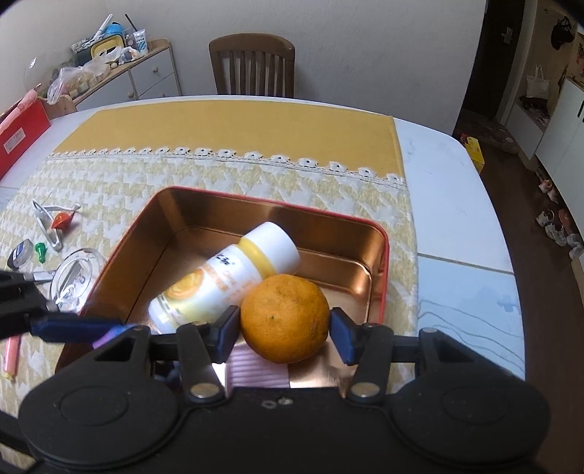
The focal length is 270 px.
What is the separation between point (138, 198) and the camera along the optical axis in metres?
0.291

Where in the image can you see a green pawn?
(40, 252)

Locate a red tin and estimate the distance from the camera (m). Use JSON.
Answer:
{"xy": [381, 255], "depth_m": 0.177}

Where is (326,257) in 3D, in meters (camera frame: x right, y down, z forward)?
(0.033, 0.007, 0.219)

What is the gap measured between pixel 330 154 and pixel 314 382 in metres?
0.263

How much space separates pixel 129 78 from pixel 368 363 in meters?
1.121

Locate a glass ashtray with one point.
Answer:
(79, 272)

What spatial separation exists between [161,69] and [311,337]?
49.20 inches

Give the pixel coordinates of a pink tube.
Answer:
[12,356]

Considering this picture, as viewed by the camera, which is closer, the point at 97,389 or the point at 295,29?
the point at 97,389

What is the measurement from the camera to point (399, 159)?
1.045 feet

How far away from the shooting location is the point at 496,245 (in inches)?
9.54

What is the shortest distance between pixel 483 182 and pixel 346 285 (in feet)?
5.934

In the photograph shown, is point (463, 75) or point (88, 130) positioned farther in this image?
point (463, 75)

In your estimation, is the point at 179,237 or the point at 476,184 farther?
the point at 476,184

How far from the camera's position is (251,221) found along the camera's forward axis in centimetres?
21.9

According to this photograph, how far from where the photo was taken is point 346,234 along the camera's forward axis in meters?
0.193

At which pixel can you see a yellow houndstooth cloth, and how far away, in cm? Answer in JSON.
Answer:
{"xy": [226, 124], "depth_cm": 37.7}

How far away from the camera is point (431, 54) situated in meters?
0.728

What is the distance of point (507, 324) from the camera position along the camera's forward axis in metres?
0.190

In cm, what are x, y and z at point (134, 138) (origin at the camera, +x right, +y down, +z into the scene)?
(-25.5, -18.7, 38.1)

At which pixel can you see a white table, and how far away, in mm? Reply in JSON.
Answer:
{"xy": [456, 204], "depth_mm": 277}

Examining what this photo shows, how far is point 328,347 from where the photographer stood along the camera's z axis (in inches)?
7.28
